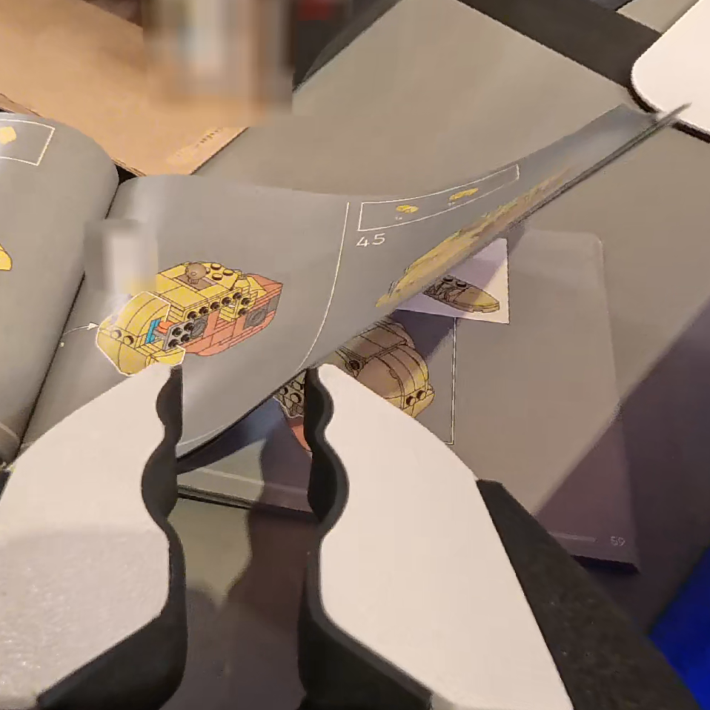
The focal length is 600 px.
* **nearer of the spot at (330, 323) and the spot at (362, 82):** spot at (330, 323)
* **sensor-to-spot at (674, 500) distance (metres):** 0.198
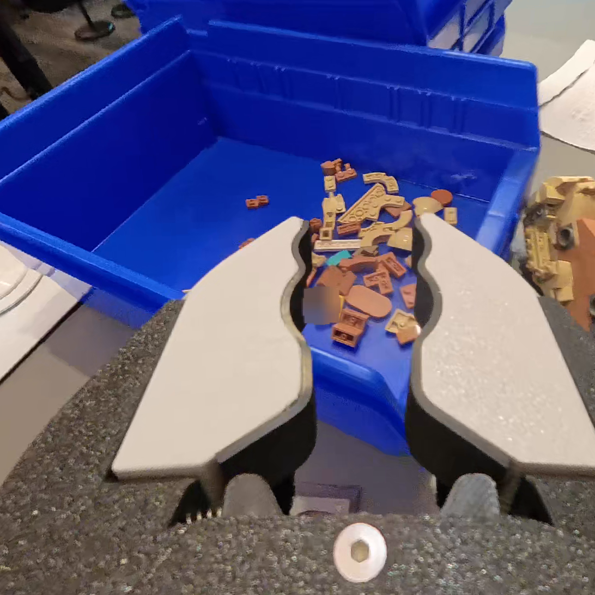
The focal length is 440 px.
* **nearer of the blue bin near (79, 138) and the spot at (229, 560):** spot at (229, 560)
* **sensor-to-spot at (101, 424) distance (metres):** 0.076
